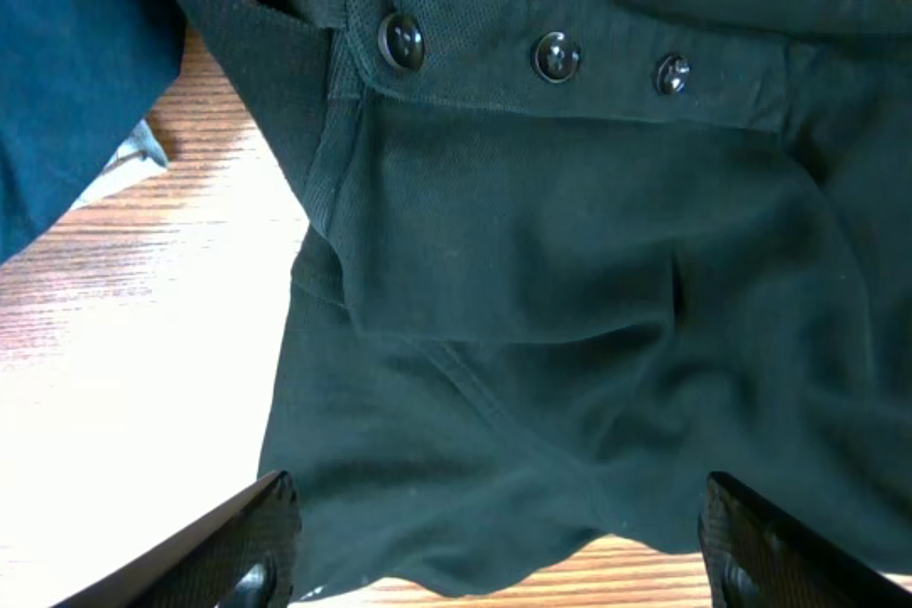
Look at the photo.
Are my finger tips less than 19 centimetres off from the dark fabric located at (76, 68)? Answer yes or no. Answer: yes
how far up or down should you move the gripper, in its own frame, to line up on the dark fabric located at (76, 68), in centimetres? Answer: The TCP, moving up or down in gripper coordinates to center on the dark fabric located at (76, 68), needs to go 6.7 centimetres up.
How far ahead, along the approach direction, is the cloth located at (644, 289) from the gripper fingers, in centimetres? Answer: Looking down the gripper's axis, the fingertips are behind the cloth located at (644, 289) by 9.8 centimetres.
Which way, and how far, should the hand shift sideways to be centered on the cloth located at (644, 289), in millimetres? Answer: In the left-right direction, the cloth located at (644, 289) is displaced from the claw by 48 millimetres right.
